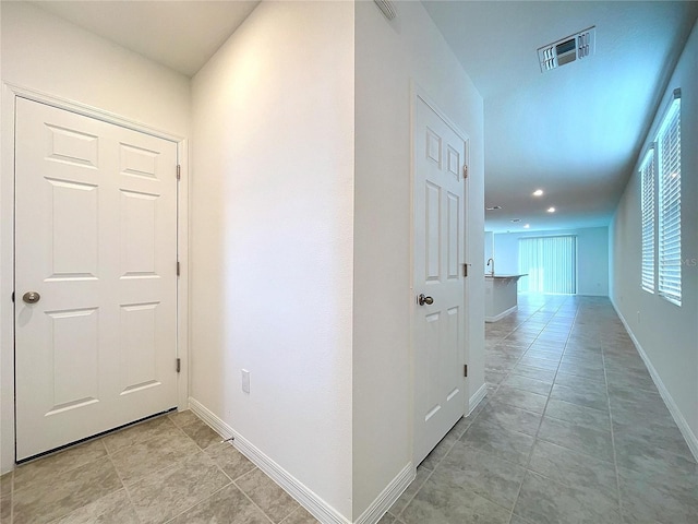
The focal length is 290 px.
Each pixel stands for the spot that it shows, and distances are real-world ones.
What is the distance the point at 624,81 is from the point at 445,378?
106 inches

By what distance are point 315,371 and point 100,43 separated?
8.16ft

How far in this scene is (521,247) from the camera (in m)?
11.9

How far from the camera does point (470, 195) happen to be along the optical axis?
2.22 metres

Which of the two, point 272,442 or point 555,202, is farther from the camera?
point 555,202

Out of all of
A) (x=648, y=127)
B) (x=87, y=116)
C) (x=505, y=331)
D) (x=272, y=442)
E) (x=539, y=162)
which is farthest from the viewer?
(x=505, y=331)

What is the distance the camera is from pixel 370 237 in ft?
4.09

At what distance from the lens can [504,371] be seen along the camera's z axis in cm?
305

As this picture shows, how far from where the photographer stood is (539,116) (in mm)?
2812

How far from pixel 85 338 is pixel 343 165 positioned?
6.51 feet

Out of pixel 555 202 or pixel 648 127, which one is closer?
pixel 648 127

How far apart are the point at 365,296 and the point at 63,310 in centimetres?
190

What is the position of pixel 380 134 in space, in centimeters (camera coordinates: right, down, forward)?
(14, -57, 131)

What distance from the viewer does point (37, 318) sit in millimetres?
1693

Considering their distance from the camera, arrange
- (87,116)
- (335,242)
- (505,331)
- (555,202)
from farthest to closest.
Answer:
(555,202)
(505,331)
(87,116)
(335,242)

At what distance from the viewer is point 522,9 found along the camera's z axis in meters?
1.64

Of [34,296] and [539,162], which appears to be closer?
[34,296]

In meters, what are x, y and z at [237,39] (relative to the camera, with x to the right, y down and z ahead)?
(-0.70, -1.40, 1.83)

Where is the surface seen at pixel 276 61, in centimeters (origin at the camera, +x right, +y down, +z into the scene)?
(-38, -106, 154)

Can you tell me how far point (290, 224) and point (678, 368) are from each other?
295 cm

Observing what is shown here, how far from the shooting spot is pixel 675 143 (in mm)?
2309

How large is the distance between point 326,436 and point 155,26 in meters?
2.54

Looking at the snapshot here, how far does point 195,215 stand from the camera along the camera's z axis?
2.22m
